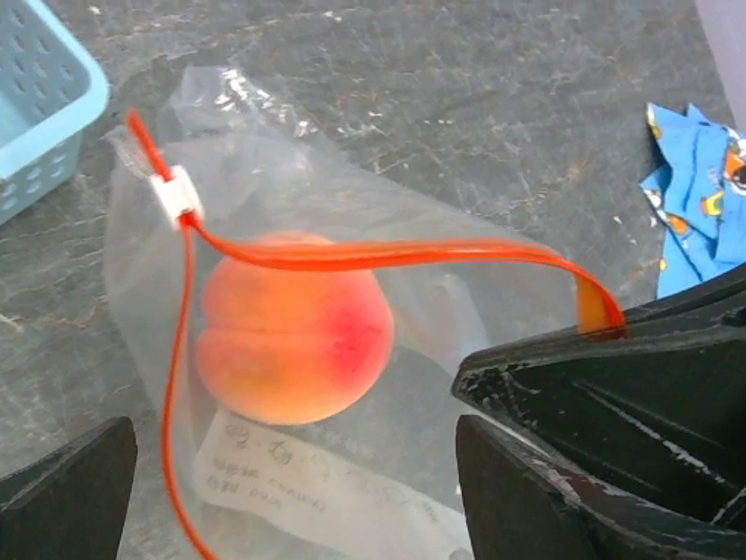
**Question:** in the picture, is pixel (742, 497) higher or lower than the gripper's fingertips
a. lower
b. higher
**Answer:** a

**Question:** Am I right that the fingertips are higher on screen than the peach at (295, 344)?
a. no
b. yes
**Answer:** a

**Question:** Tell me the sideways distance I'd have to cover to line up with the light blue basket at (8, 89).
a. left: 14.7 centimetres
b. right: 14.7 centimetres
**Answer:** a

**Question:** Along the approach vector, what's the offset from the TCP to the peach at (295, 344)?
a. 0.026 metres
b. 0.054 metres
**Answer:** b

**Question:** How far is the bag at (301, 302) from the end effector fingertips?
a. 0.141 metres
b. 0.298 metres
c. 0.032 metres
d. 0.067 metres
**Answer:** d

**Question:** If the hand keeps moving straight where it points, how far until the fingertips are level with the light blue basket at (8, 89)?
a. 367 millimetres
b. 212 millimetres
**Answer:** b

